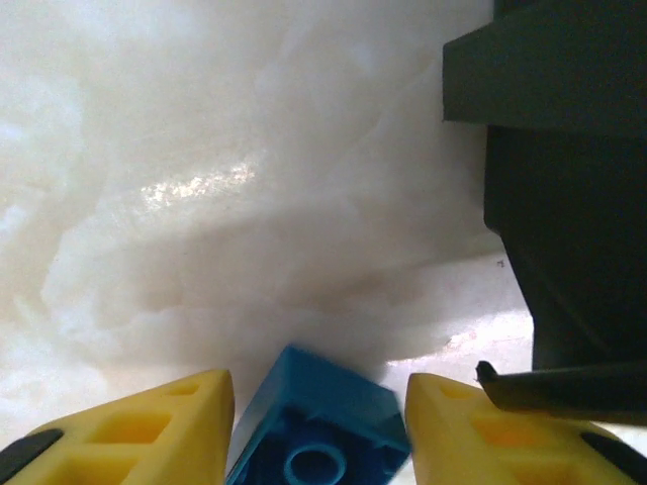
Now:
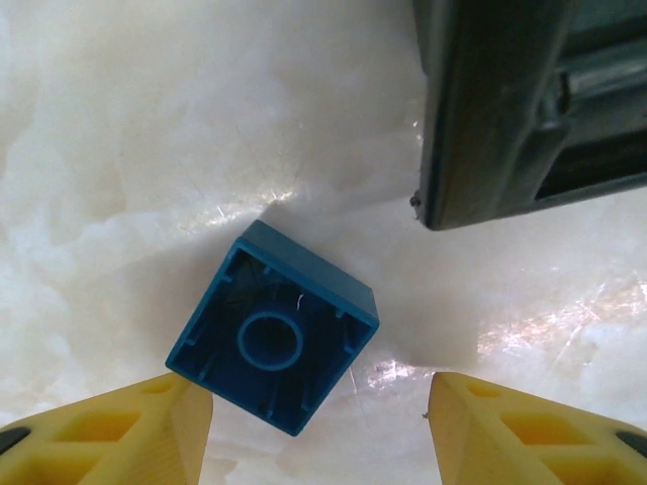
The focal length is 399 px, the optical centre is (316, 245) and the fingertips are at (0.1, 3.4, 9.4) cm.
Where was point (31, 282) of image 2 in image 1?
[71, 359]
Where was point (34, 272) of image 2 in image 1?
[75, 350]
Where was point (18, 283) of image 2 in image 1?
[57, 359]
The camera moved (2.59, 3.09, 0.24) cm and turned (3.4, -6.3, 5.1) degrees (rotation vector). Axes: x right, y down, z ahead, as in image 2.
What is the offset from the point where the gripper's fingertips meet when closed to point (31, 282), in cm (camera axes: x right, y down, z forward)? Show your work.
Match in image 1: (71, 359)
Lens distortion: small
Without the rotation = (71, 359) rotated by (-3.4, 6.3, -5.1) degrees = (135, 397)
Parallax in y = 397 - 282 = 115 px
Pixels from centre = 397 - 245 = 152 px
Depth = (focal length * move down - pixels from centre * move ahead) / parallax = (399 * 3.09 - 152 * 0.24) / 115 = (1232.91 - 36.48) / 115 = 1196.43 / 115 = 10.4 cm
Right of the camera: about -7.6 cm
Down from the camera: about 1.0 cm
Offset = (right, down, depth) - fingertips = (-7.6, 1.0, 10.4) - (0.1, 3.4, 9.4) = (-7.7, -2.4, 1.0) cm
Between the fingers? no
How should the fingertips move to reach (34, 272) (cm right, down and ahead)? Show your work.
Match in image 1: (75, 350)
Lens distortion: small
Without the rotation = (75, 350) rotated by (-3.4, 6.3, -5.1) degrees = (138, 387)
Parallax in y = 387 - 272 = 115 px
Pixels from centre = 387 - 245 = 142 px
Depth = (focal length * move down - pixels from centre * move ahead) / parallax = (399 * 3.09 - 142 * 0.24) / 115 = (1232.91 - 34.08) / 115 = 1198.83 / 115 = 10.4 cm
Right of the camera = (x - centre x) * depth / focal length = (34 - 316) * 10.4 / 399 = -7.4 cm
Down from the camera = (y - centre y) * depth / focal length = (272 - 245) * 10.4 / 399 = 0.7 cm
Offset = (right, down, depth) - fingertips = (-7.4, 0.7, 10.4) - (0.1, 3.4, 9.4) = (-7.5, -2.7, 1.0) cm
Between the fingers? no
